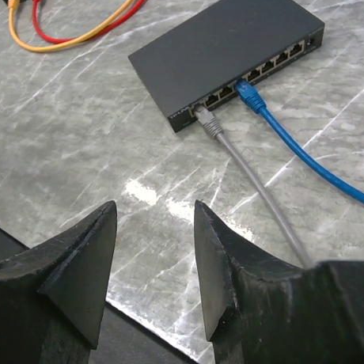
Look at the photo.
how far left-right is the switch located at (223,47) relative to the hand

Right 5.8 cm.

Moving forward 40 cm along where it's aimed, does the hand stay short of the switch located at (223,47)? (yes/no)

No.

